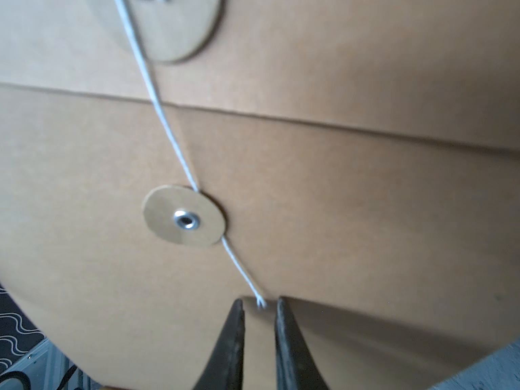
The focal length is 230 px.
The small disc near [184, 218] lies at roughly 8cm from the camera.
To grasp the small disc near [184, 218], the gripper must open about 3cm.
